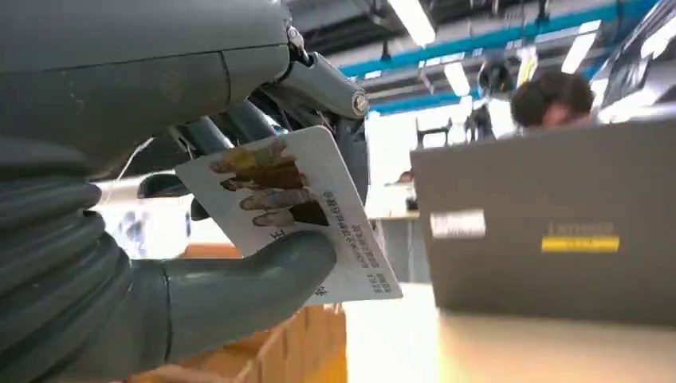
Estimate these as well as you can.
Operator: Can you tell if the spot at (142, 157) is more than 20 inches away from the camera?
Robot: yes
